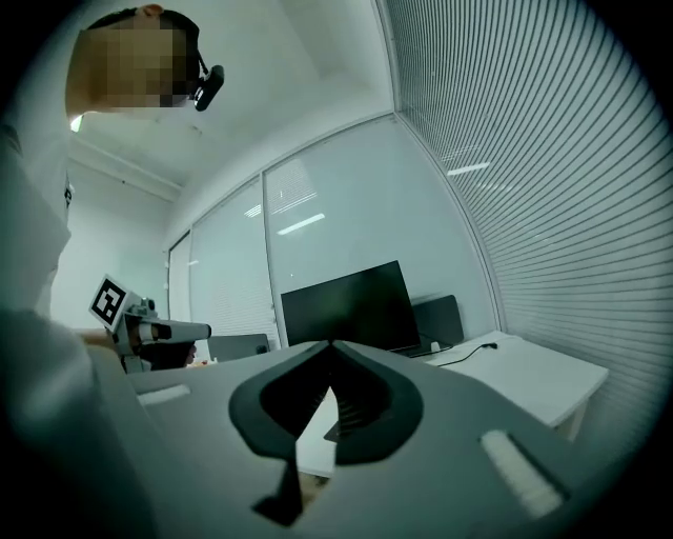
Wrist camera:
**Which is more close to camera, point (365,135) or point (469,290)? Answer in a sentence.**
Comparing how far point (365,135) and point (469,290) are from the camera, the nearer is point (469,290).

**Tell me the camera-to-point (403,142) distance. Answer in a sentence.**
The z-distance from the camera to point (403,142) is 34.0 inches.

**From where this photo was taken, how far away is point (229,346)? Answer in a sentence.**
Point (229,346) lies at roughly 41.3 inches from the camera.

